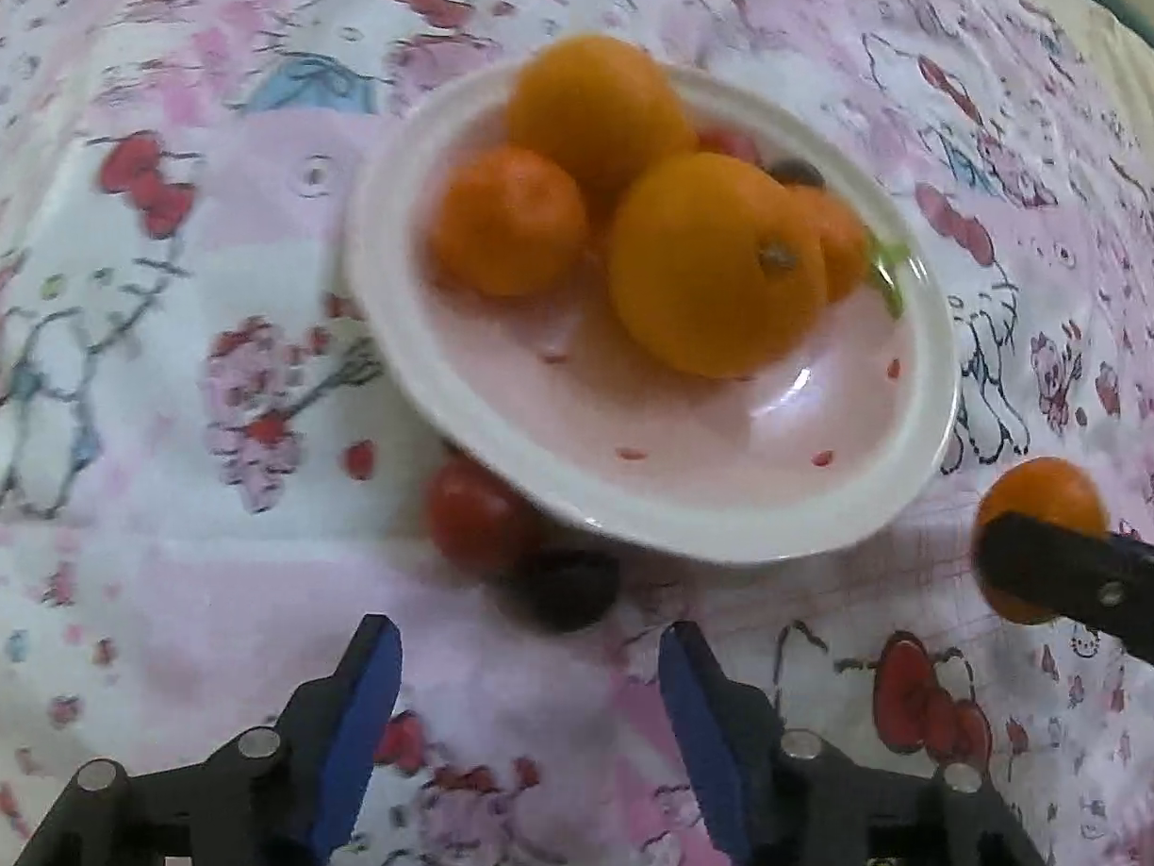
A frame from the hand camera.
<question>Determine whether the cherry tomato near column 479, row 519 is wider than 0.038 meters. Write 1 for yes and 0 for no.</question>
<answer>0</answer>
